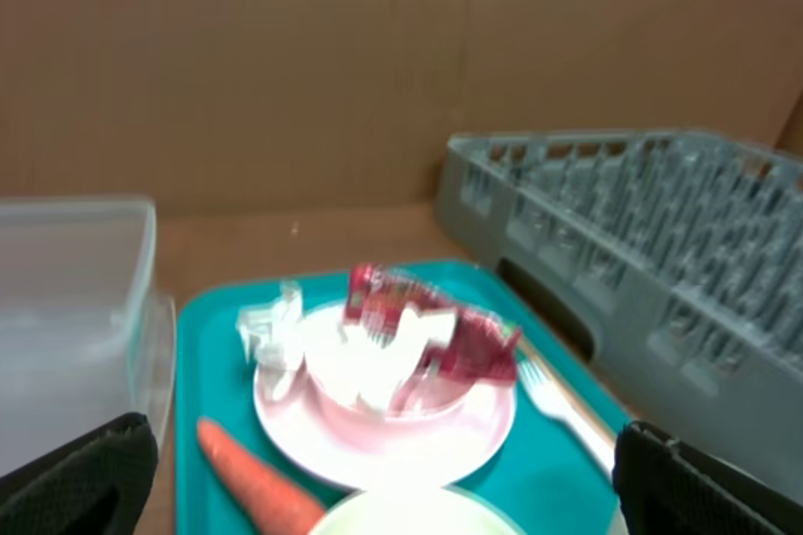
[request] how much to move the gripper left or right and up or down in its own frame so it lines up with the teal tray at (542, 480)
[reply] 10.2 cm right, 19.0 cm down
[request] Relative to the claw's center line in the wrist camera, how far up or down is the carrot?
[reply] 15.4 cm down
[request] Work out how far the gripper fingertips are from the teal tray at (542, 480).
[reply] 26.3 cm
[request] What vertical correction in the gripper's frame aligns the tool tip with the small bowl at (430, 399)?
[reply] 14.4 cm down
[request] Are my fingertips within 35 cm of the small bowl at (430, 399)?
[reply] Yep
